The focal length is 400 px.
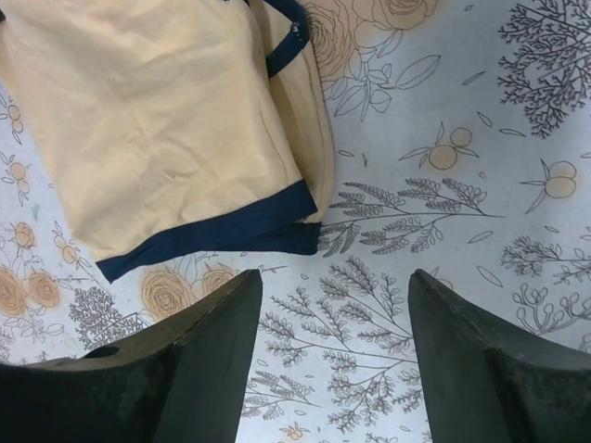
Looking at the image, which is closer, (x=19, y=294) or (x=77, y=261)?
(x=77, y=261)

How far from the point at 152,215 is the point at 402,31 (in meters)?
0.149

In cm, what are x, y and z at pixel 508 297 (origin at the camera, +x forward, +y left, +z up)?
(16.9, -9.5, -3.4)

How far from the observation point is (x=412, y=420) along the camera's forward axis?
8.05 inches

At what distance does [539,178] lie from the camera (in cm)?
15.2

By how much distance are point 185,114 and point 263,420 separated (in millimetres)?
183

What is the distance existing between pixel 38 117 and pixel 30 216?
0.077 meters

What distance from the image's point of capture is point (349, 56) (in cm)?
17.1

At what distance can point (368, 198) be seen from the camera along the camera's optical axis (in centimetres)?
18.3

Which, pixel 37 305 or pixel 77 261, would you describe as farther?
pixel 37 305

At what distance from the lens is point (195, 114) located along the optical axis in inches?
7.79

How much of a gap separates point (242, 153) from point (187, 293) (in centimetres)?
9.7

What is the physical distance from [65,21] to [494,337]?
0.823 ft

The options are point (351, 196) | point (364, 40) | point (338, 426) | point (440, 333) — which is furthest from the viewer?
point (338, 426)

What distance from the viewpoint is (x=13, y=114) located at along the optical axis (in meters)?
0.259

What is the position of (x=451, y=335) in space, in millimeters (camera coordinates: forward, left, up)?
(89, -36, -26)

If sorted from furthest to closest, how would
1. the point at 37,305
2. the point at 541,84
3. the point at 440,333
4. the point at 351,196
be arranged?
the point at 37,305, the point at 351,196, the point at 541,84, the point at 440,333

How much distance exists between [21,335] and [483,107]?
0.349 metres

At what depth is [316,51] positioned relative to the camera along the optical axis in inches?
6.92

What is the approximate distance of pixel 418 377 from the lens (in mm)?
197

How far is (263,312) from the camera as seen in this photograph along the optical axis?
0.735ft

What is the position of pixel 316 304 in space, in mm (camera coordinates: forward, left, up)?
(209, -12, -43)

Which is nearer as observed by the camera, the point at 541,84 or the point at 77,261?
the point at 541,84
